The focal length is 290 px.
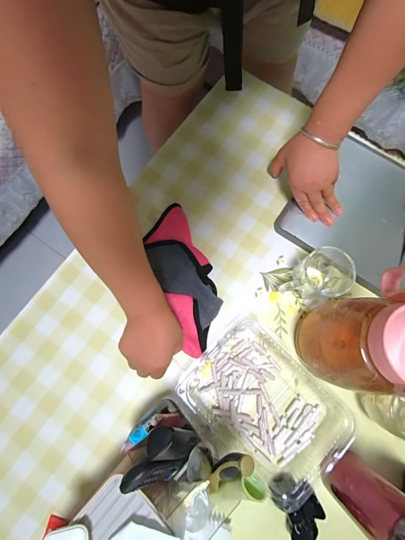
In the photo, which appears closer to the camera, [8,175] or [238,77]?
[238,77]

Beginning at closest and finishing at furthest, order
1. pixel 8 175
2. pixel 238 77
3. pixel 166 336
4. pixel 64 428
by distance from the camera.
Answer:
pixel 166 336 → pixel 64 428 → pixel 238 77 → pixel 8 175

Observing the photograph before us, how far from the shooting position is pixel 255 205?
53.2 centimetres

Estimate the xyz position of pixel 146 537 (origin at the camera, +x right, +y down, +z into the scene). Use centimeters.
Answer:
(-6.3, 30.2, 32.3)

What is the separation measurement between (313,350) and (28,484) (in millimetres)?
474

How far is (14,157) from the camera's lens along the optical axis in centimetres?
76.6

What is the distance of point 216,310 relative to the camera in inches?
18.29

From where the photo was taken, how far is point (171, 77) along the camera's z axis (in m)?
0.56

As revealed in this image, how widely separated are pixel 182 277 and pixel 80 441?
297mm

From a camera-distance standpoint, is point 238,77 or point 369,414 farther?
point 238,77

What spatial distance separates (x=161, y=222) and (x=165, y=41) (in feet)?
1.00

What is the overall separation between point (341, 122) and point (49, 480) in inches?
26.54

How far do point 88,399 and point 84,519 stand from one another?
15.2cm

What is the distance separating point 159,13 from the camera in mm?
442

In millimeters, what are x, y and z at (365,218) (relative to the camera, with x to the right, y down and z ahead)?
(326, -102, 572)

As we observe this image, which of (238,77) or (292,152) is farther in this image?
(238,77)

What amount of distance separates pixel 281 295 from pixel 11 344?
1.490ft

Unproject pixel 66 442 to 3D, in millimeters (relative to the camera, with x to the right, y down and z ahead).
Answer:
(-209, 264, 439)

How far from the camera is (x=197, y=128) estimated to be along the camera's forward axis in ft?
1.87

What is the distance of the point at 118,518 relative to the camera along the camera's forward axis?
0.34 meters

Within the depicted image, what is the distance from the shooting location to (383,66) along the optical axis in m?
0.34

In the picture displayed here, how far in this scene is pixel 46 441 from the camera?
1.441 feet

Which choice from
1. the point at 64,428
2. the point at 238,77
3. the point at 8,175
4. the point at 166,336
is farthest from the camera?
the point at 8,175
